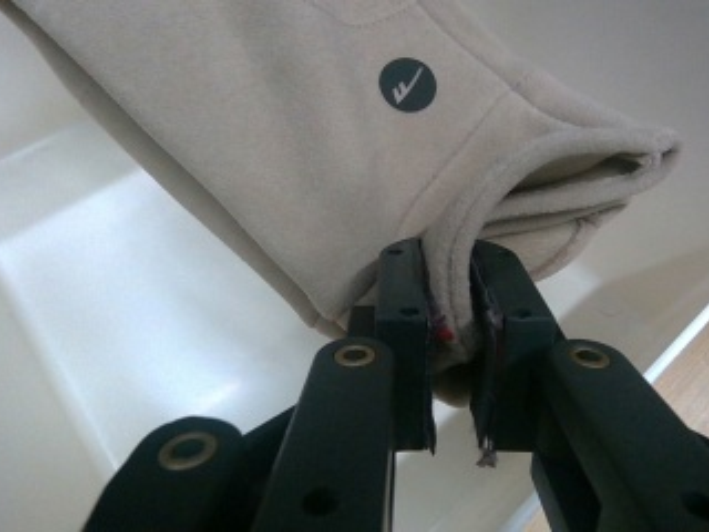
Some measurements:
Next, the distance between the round dark logo at <406, 85> and the spot at <357, 471>. A rough figure will do. Spell it out.

fourteen centimetres

How far away from the viewer does the spot at <504, 386> sit? A rough figure will do. Spell it out.

eight centimetres

